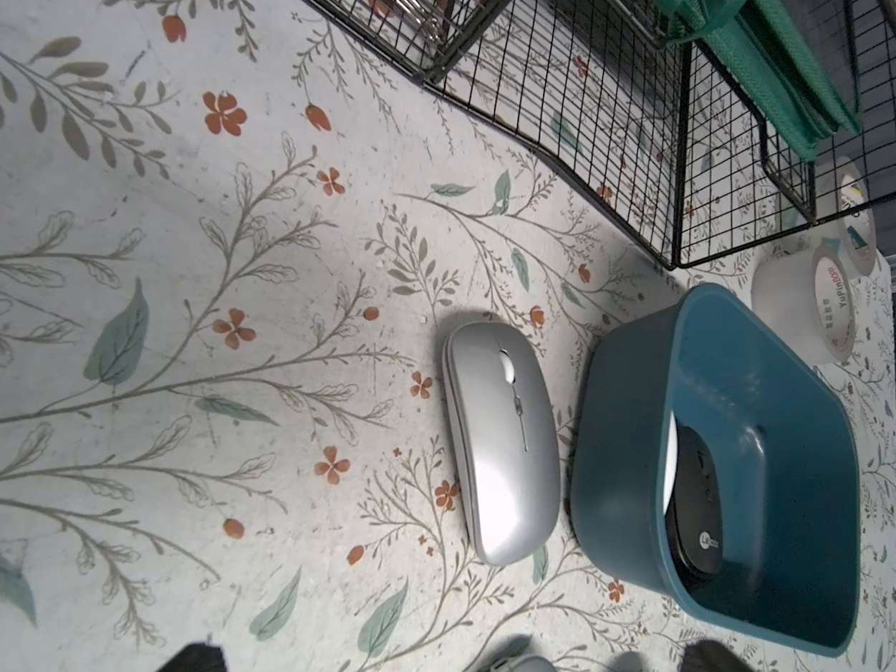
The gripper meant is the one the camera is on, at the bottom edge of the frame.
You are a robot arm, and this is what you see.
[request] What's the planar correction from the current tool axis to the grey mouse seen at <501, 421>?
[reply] 1.0 in right and 0.9 in down
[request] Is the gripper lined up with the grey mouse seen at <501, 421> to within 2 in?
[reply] yep
